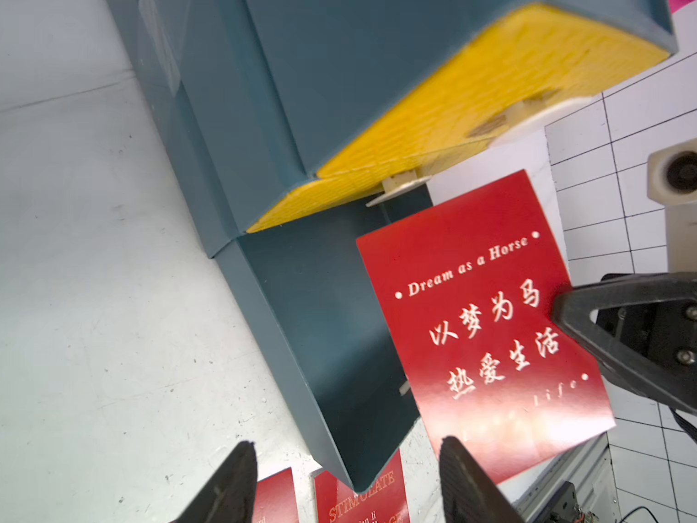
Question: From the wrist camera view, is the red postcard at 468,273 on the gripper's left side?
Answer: no

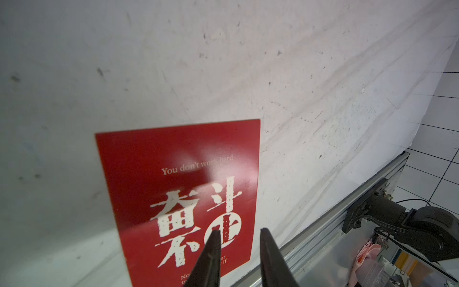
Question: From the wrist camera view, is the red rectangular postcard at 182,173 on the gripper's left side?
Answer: yes

